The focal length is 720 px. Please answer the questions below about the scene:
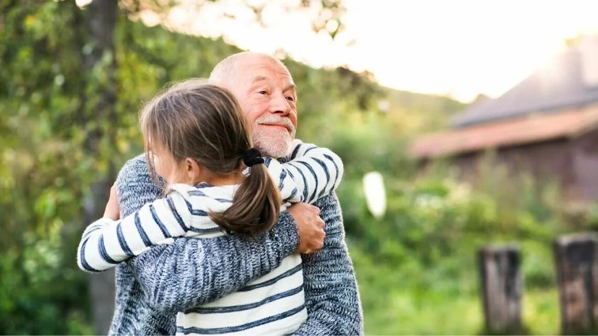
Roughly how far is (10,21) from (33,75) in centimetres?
51

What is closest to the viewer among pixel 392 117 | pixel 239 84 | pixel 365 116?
pixel 239 84

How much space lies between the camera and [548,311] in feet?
23.1

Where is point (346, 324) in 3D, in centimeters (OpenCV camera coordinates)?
(12, 38, 174)

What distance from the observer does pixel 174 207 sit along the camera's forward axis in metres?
1.53

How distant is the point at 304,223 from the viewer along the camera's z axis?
1650 millimetres

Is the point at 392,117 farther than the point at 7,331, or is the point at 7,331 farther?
the point at 392,117

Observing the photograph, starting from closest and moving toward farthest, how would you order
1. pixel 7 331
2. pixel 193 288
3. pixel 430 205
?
pixel 193 288 < pixel 7 331 < pixel 430 205

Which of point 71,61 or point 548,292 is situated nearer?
point 71,61

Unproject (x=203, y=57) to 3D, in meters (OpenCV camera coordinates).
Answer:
(-0.56, -0.64, 4.18)

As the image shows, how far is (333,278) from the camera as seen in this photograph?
5.85 feet

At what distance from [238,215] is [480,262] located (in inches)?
196

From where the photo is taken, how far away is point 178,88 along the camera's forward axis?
1.64 m

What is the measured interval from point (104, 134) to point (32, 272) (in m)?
3.17

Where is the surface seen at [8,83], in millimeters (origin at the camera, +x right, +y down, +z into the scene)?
(-1689, -491, 4191)

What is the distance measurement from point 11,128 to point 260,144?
508cm

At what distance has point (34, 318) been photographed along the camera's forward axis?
6.12 meters

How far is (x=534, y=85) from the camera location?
18406mm

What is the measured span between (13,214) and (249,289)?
18.8 ft

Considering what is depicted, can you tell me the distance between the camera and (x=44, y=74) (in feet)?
14.1

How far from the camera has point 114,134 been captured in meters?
3.78

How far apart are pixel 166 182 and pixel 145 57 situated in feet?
9.84

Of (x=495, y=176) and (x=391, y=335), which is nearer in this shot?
(x=391, y=335)
